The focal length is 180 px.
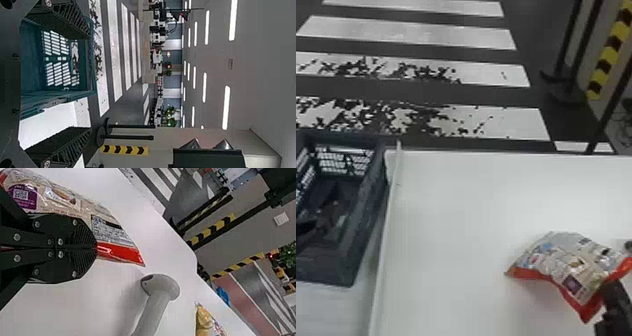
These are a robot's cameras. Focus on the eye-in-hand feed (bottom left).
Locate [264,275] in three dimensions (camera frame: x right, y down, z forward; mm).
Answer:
(4594, 918, 7045)

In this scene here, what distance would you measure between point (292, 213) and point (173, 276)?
2130mm

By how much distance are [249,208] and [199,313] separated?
1970mm

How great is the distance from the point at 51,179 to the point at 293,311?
1036.7cm

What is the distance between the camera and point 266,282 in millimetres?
6478

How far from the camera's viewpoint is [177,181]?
431.8cm

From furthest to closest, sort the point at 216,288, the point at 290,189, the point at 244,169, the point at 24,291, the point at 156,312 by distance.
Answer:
the point at 244,169, the point at 216,288, the point at 290,189, the point at 156,312, the point at 24,291

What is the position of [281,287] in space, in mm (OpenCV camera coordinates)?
(6422, 1732, 8571)

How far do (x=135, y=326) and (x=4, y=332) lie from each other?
0.637ft

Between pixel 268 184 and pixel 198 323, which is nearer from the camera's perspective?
pixel 198 323

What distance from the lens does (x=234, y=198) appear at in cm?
248.3

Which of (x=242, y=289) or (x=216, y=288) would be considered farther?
(x=242, y=289)

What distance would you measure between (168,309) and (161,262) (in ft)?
0.436

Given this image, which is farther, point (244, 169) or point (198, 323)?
point (244, 169)

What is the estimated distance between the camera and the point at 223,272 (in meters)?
2.557

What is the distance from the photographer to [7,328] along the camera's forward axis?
0.690 ft

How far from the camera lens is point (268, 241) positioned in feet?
7.101

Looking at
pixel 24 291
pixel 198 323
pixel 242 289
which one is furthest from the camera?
pixel 242 289

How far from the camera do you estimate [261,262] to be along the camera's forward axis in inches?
313.83

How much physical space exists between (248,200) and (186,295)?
2.093 metres

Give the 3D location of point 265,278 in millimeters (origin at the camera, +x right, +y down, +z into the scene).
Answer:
(4449, 1011, 6774)

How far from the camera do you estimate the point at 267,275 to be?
7508 mm

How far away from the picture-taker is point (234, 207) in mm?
2265
